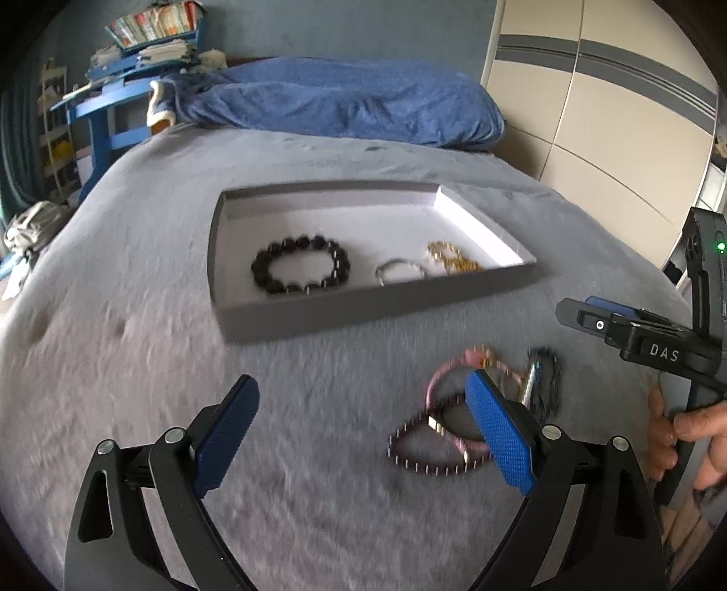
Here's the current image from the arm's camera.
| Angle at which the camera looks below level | 41 degrees |
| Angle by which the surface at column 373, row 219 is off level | 2 degrees |
